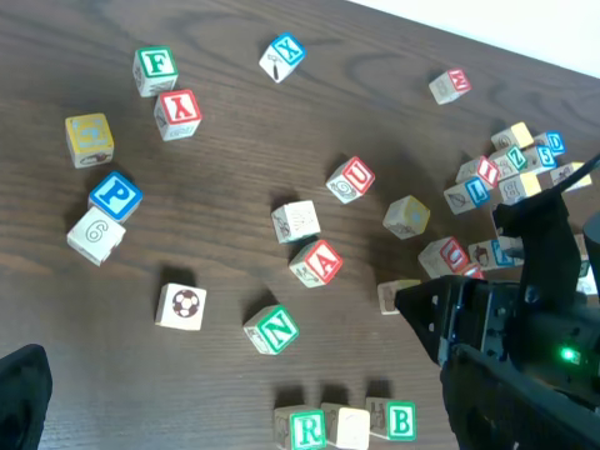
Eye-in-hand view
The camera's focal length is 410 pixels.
Along its own axes, the gripper should go toward the white-faced cube at pixel (285, 51) by 4.2 centimetres right and 5.0 centimetres up.
The gripper's remaining advance to be level with the white-faced cube at pixel (285, 51) is 37.1 centimetres.
The straight-line distance between the gripper tips and the pale block at pixel (183, 299) is 21.5 centimetres.
Straight-line range from the fingertips to the pale cube at pixel (353, 179): 32.7 centimetres.
